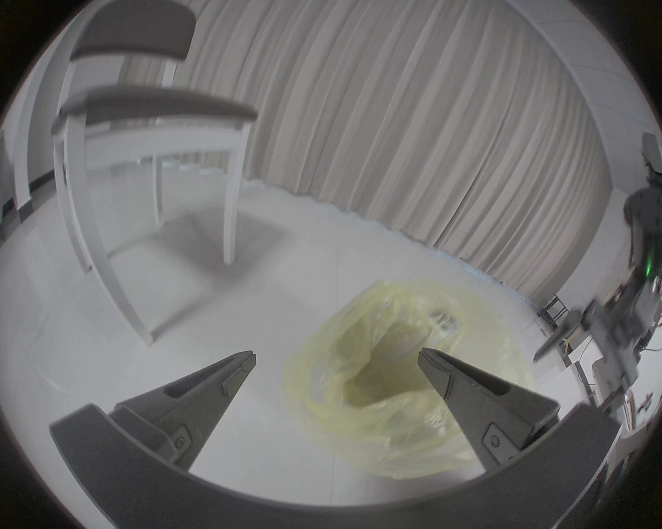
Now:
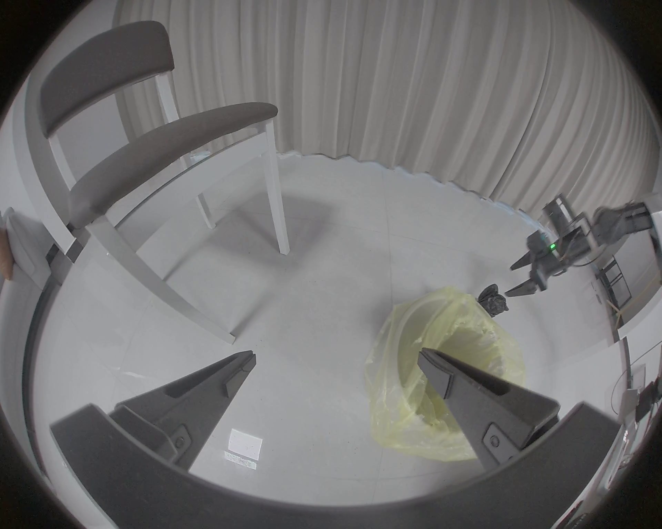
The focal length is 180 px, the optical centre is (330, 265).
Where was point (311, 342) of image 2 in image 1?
hidden
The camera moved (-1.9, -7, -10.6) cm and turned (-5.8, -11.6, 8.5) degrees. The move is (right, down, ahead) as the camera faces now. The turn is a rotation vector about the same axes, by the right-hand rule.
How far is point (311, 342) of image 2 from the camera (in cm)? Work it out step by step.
Match in image 1: hidden, so can't triangulate
Estimated depth ≈ 45.4 cm
